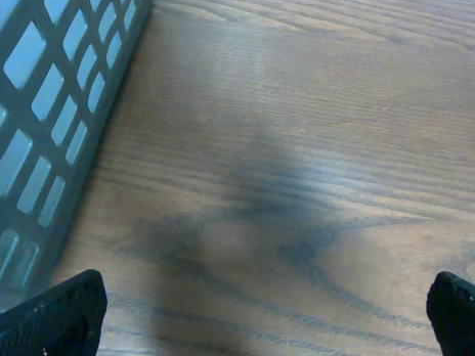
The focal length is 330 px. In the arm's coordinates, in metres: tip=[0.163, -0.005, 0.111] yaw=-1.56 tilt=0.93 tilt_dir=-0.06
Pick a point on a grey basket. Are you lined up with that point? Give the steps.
Grey basket: pixel (5, 141)
Where the gripper would land, going straight down: (241, 317)
Error right in the picture ≈ -0.104 m
Error up in the picture ≈ 0.059 m
Picture right, in the arm's axes = (cos(yaw), sin(yaw)) = (cos(-1.56), sin(-1.56)) = (0.011, -1.000)
Picture up, in the arm's axes = (-sin(yaw), cos(yaw)) = (1.000, 0.011)
Move = error right * picture right + error up * picture up = -0.104 * (0.011, -1.000) + 0.059 * (1.000, 0.011) = (0.058, 0.105) m
New position = tip + move = (0.163, -0.005) + (0.058, 0.105) = (0.221, 0.100) m
Distance to move = sqrt(0.058^2 + 0.105^2) = 0.120 m
Lined up (within 0.02 m)? 0.120 >= 0.02, so no
